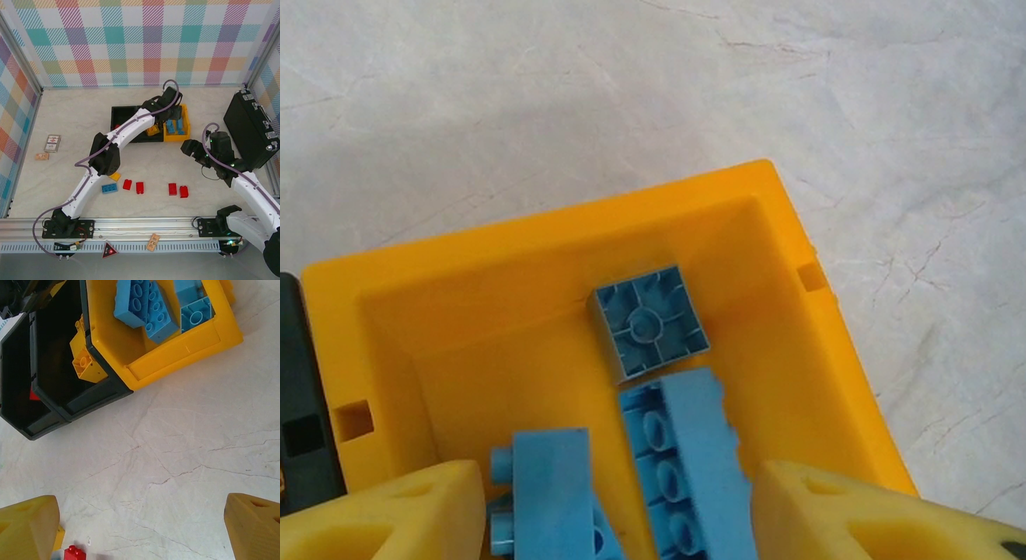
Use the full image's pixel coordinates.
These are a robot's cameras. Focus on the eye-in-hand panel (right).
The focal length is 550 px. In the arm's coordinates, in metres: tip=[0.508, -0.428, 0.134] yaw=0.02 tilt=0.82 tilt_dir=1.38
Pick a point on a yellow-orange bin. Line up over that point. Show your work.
Yellow-orange bin: at (384, 312)
Spot straight below the gripper: (574, 487)
Error right in the image ≈ -0.048 m
Error up in the image ≈ 0.039 m
Image right, in the arm's axes = (cos(yaw), sin(yaw)) = (cos(0.02), sin(0.02)) = (1.000, 0.020)
Image up, in the arm's axes = (-sin(yaw), cos(yaw)) = (-0.020, 1.000)
Move = error right * image right + error up * image up = -0.048 * (1.000, 0.020) + 0.039 * (-0.020, 1.000) = (-0.049, 0.038) m
New position = tip + move = (0.508, -0.428) + (-0.049, 0.038) = (0.459, -0.390) m
Length of the move = sqrt((-0.049)^2 + 0.038^2) = 0.062 m
Lined up before moving (within 0.02 m)? 0.062 >= 0.02, so no
